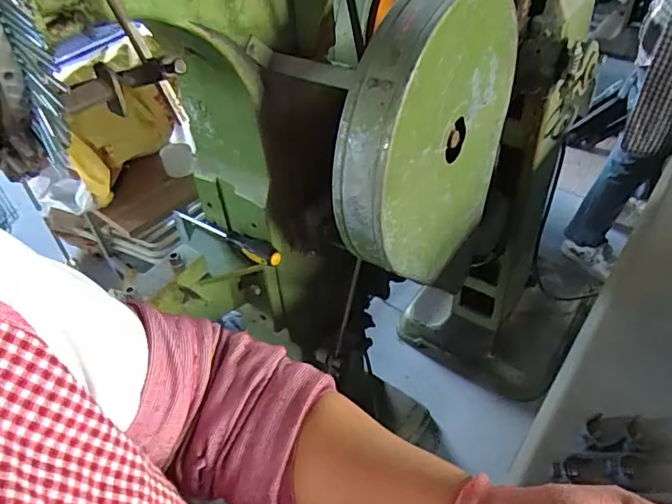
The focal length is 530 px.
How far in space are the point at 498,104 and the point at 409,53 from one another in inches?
13.64

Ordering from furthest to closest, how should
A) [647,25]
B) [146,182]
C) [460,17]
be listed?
[647,25] > [146,182] > [460,17]

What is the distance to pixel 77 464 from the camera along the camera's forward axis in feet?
0.73

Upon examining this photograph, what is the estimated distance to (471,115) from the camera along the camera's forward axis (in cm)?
79.4

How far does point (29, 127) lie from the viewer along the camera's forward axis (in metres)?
0.43

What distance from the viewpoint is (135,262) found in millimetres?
1005

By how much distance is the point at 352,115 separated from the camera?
0.62 m

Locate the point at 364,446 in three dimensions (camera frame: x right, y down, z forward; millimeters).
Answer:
(17, 115, 310)

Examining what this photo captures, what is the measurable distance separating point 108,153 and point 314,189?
444 millimetres

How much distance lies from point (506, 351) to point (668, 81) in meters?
0.88

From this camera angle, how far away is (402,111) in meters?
0.60

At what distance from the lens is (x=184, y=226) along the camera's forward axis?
967 mm

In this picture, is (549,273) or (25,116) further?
(549,273)

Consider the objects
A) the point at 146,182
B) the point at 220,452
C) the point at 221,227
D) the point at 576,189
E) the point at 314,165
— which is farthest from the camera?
the point at 576,189

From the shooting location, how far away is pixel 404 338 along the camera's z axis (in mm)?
1679

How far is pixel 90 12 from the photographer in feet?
1.62

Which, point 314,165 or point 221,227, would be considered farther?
point 221,227

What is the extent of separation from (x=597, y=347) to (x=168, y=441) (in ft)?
2.21

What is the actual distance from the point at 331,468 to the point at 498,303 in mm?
1266

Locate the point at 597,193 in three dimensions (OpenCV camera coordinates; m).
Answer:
(0.834, -0.187, 1.659)

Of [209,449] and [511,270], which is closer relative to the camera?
[209,449]

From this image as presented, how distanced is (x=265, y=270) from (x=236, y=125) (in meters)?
0.23

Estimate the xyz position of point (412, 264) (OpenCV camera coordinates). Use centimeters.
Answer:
(11.7, 2.0, 79.7)
